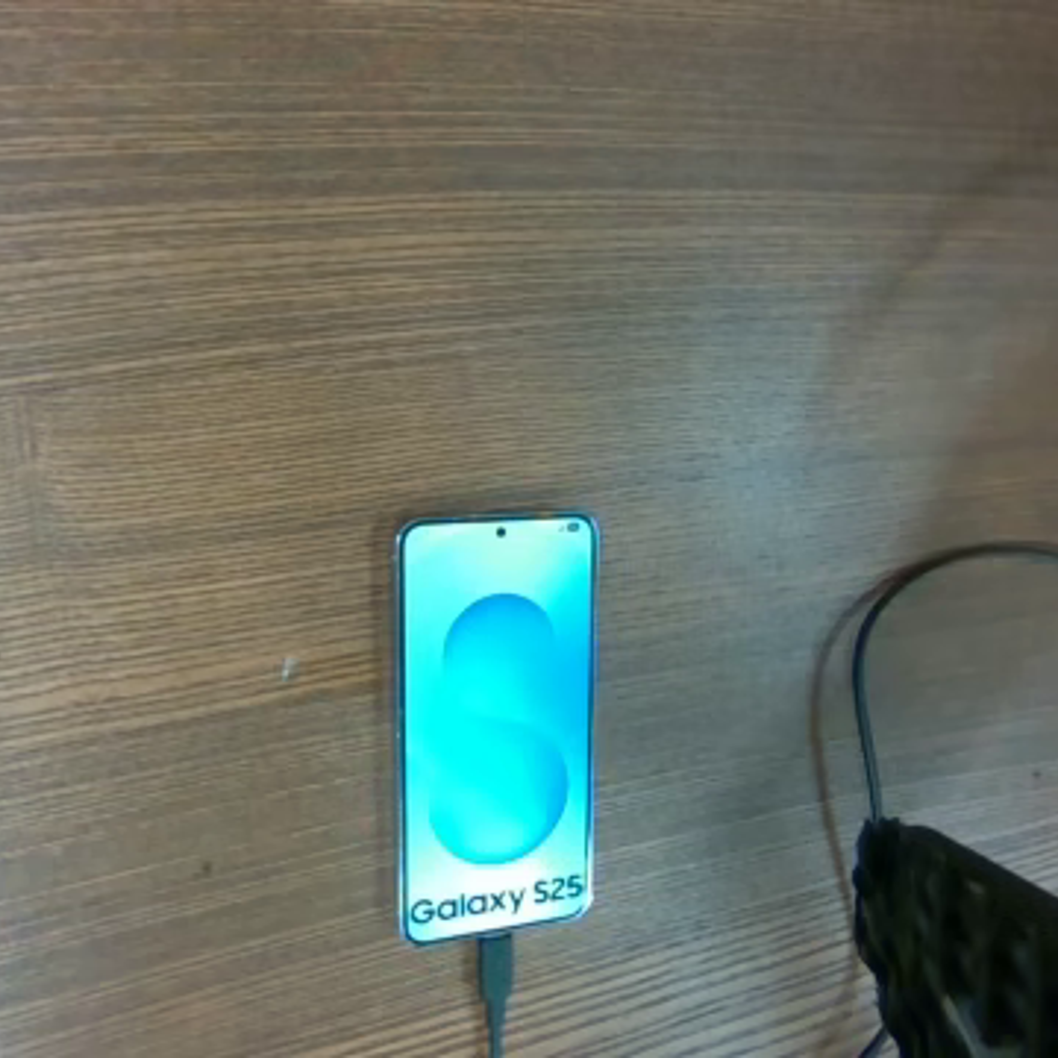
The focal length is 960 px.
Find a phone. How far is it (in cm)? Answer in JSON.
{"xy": [498, 574], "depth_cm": 31.2}
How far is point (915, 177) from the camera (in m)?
0.357
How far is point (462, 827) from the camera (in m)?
0.320
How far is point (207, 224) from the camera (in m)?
0.280
